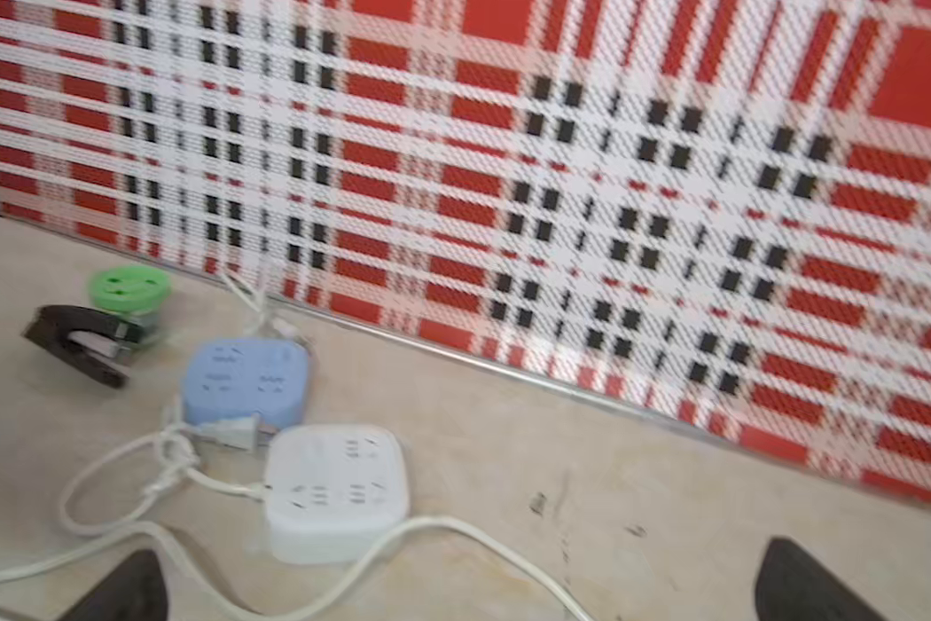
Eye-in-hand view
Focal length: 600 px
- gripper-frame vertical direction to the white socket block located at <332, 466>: down
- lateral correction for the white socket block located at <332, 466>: left
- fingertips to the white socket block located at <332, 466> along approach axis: 253 millimetres
